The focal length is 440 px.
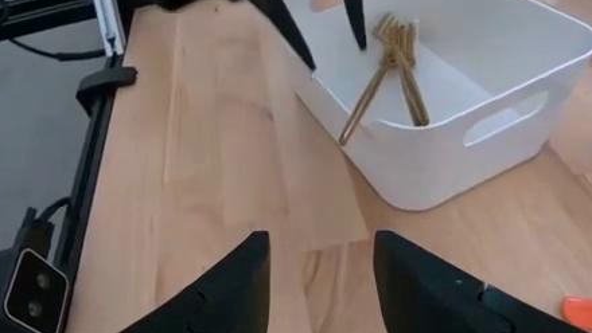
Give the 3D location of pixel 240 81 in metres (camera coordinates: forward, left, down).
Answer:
(0.407, 0.052, -0.079)

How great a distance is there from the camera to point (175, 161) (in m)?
0.35

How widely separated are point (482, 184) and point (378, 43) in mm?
159

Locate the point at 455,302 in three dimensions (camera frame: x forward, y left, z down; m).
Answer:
(0.069, -0.025, 0.022)

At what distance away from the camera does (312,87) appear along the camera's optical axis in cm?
31.1

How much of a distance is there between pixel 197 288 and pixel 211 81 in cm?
36.3

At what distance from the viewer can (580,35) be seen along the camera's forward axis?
0.26 m

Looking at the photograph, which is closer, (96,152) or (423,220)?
(423,220)

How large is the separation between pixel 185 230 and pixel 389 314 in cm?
22.4

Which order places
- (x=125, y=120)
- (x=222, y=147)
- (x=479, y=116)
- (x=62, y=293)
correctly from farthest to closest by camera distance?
(x=125, y=120), (x=222, y=147), (x=62, y=293), (x=479, y=116)

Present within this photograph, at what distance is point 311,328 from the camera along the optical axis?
0.24m

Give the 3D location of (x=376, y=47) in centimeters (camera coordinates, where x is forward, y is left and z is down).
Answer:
(38.4, -6.9, -10.4)

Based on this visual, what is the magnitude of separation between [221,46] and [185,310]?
0.42 m

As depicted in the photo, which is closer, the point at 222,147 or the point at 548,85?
the point at 548,85

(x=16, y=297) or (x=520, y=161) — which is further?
(x=520, y=161)

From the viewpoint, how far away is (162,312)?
6.4 centimetres

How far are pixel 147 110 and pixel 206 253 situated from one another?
0.18m

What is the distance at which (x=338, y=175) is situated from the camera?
31.0 centimetres

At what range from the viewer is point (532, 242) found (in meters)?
0.25

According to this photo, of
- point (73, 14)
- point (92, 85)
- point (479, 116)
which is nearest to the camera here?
point (479, 116)

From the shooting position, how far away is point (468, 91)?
345 mm

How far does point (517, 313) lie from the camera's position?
6.6cm

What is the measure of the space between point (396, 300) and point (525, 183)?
22.8 cm
